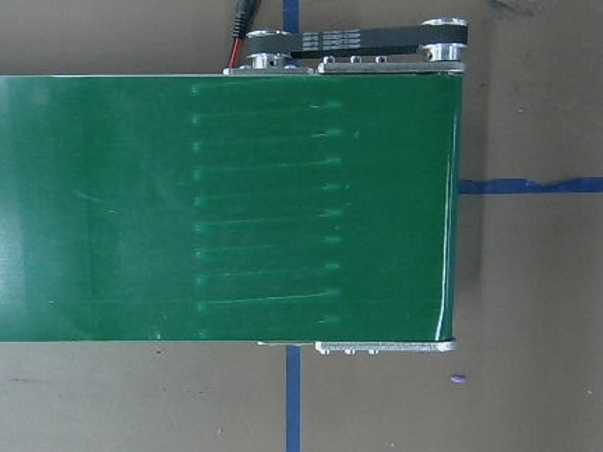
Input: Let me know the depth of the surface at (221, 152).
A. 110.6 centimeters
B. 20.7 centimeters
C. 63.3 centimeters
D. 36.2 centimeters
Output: D.
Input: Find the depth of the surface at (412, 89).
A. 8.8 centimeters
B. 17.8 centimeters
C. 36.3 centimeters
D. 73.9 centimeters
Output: C.
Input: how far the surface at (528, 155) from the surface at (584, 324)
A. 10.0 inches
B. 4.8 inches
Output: B.
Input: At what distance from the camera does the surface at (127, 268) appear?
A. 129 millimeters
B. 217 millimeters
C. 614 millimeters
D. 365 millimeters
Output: D.
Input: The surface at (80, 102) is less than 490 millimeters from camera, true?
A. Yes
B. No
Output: A.
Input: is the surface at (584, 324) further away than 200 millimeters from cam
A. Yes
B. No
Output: A.
